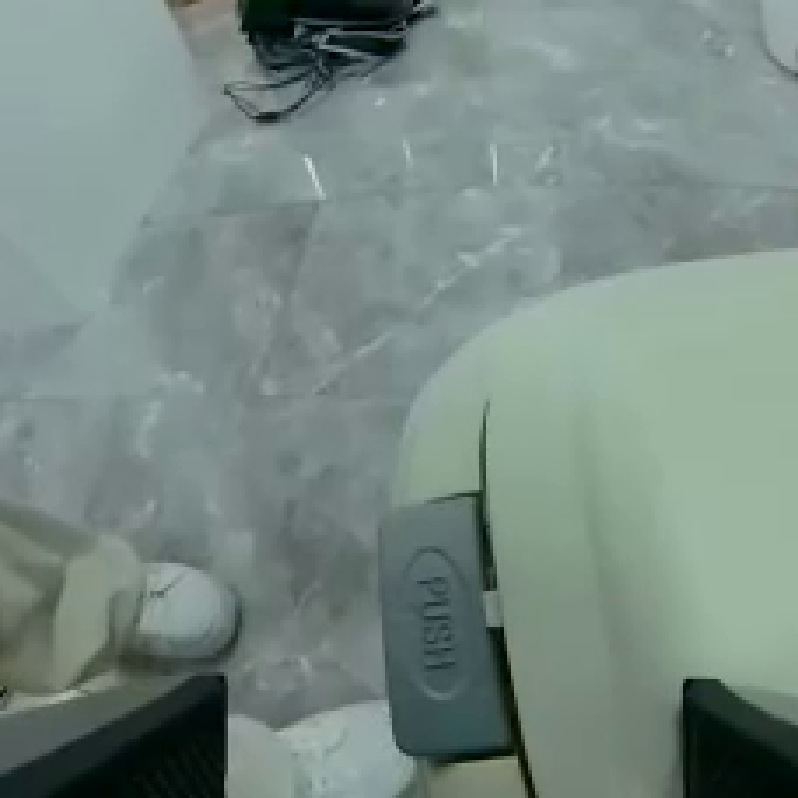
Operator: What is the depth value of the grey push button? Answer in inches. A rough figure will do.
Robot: Roughly 5 inches
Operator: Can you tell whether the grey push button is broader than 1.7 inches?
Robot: No
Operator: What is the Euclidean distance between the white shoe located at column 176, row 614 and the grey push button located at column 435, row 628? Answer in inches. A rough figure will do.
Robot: Roughly 19 inches
